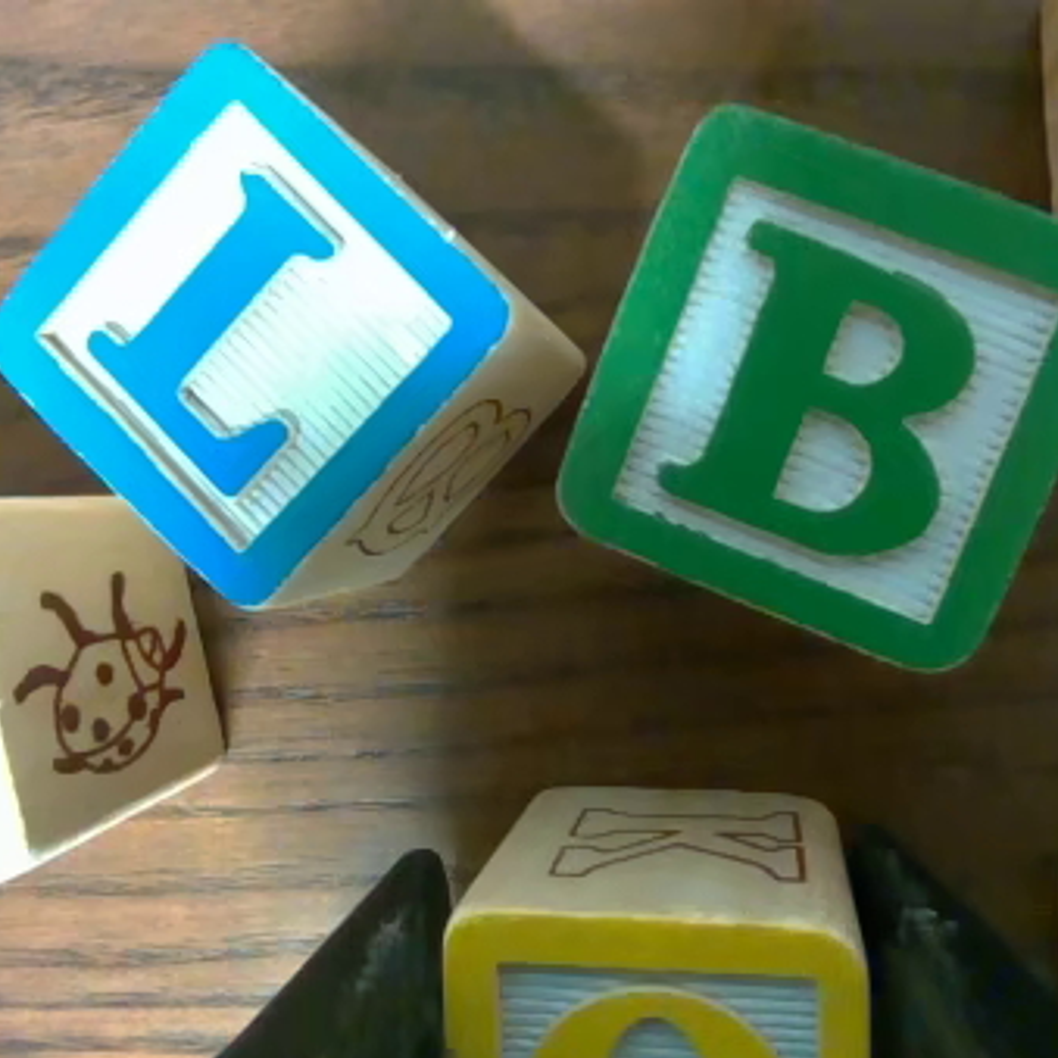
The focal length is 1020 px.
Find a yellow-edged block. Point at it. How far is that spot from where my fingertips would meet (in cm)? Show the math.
Where the fingertips would meet: at (615, 928), depth ~ 9.5 cm
Yellow-edged block: at (660, 984), depth ~ 7.0 cm
Forward = object depth - fingertip depth = 7.0 - 9.5 = -2.5 cm
Right of the fingertips ~ 0.3 cm
Down from the fingertips ~ -0.5 cm
Straight-line distance = sqrt(forward**2 + right**2 + down**2) = sqrt((-2.5)**2 + 0.3**2 + (-0.5)**2) = 2.6 cm
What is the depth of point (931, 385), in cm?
6.5
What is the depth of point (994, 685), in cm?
9.5
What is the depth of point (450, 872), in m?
0.104
